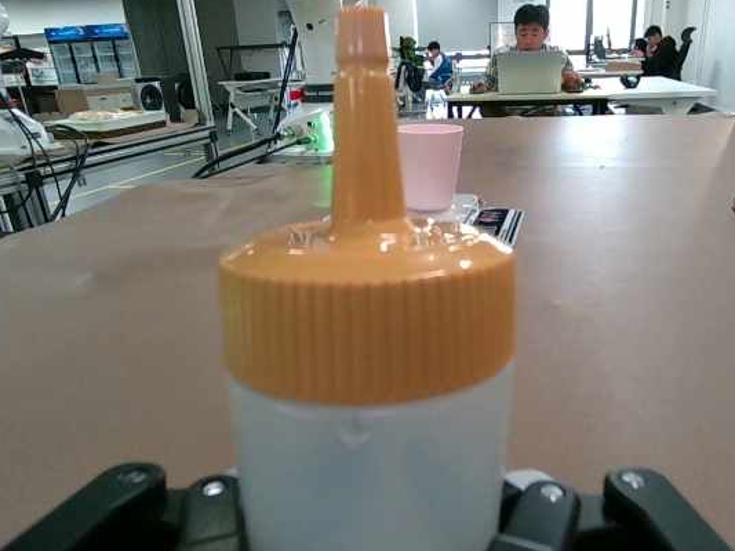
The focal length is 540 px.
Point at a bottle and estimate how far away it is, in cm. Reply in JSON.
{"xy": [368, 316], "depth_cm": 6.9}
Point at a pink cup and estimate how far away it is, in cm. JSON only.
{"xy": [430, 148], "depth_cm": 53.2}
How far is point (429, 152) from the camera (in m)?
0.534
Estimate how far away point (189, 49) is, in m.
1.845
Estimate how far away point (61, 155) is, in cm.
139.1
